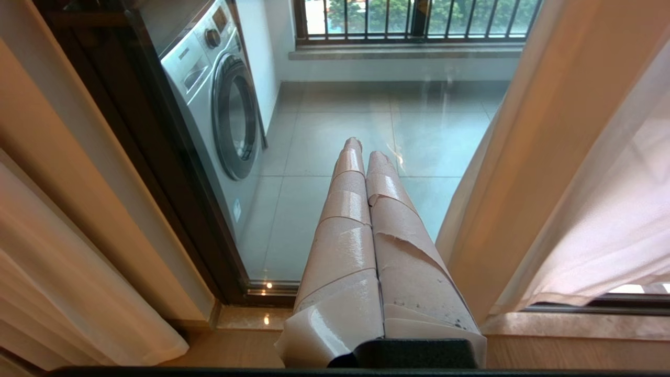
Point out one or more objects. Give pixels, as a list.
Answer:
- curtains (550, 157)

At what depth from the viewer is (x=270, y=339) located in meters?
1.135

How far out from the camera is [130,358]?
3.115 feet
